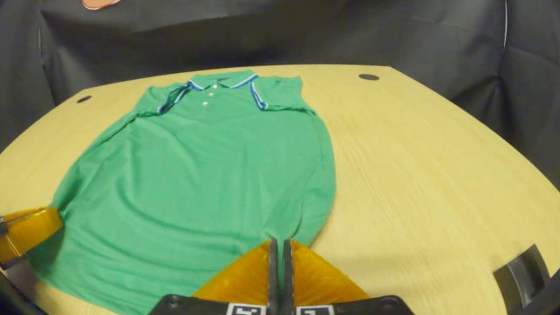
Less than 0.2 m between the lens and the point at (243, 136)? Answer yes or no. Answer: No.
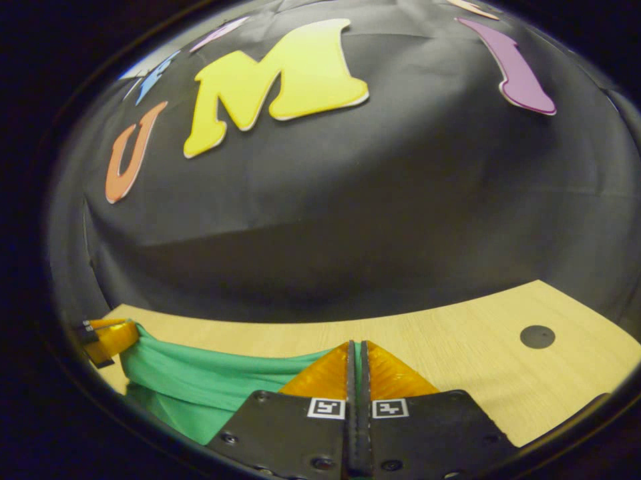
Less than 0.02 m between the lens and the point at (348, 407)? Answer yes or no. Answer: No.
